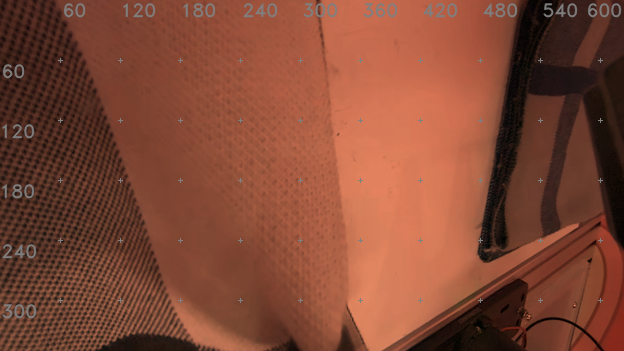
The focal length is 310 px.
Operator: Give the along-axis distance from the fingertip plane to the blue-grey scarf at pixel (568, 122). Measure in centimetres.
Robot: Still 20.0 cm.
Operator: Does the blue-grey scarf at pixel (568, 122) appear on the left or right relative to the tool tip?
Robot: Should be right.
